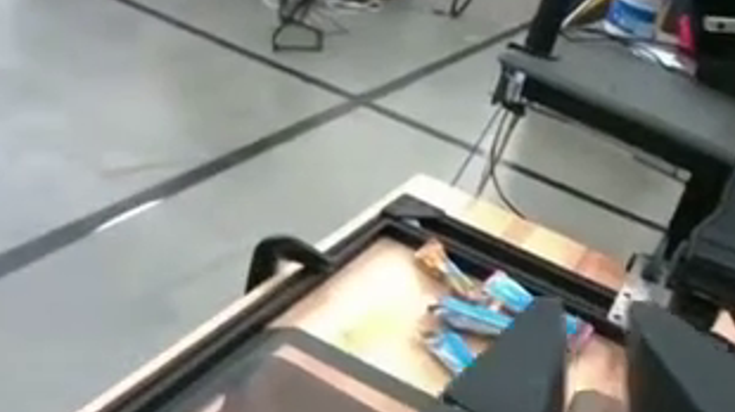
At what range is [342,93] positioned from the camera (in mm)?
2901

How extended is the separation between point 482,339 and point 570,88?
0.477 m

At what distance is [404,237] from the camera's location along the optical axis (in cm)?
80.2

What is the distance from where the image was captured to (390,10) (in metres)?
3.658

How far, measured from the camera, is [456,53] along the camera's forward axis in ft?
11.037

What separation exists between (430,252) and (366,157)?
1.786 metres

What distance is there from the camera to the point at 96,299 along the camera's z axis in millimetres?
1872

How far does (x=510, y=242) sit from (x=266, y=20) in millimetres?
2707

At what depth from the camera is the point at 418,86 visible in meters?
3.032

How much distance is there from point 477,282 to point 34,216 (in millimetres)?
1619

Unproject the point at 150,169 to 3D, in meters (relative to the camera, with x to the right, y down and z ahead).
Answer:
(-0.591, -0.105, 2.321)

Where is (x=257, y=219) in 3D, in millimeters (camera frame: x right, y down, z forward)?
(-286, 35, 2188)

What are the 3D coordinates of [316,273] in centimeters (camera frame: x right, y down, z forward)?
(-4.3, 6.1, 72.7)

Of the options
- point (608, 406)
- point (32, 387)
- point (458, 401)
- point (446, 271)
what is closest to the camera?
point (458, 401)

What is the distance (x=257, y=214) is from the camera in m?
2.209

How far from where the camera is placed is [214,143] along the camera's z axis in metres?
2.486

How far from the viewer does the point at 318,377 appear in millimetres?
622

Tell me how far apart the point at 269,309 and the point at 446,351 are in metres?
0.154

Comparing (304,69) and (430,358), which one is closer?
(430,358)

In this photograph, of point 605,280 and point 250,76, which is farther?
point 250,76

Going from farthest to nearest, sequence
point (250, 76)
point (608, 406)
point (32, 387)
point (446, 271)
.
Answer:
point (250, 76), point (32, 387), point (446, 271), point (608, 406)

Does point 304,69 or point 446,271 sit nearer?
point 446,271

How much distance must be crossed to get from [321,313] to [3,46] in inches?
97.72
